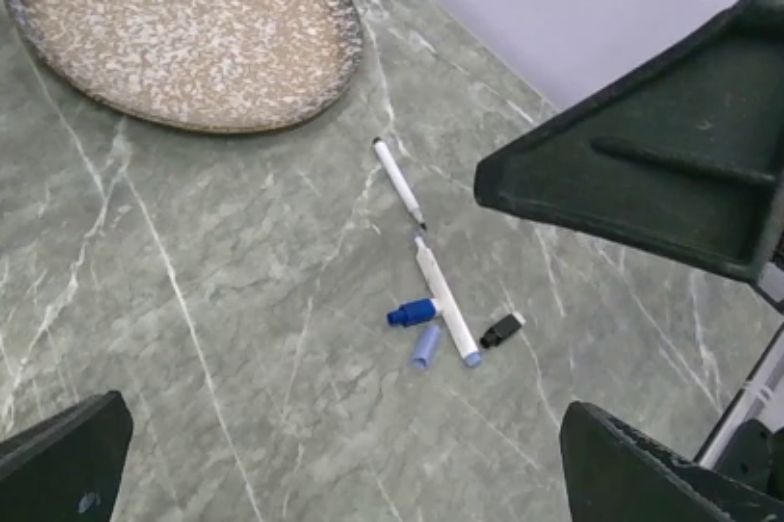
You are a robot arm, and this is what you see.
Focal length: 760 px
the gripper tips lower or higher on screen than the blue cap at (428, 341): lower
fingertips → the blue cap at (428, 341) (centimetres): 36.5
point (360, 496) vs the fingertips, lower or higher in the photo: lower
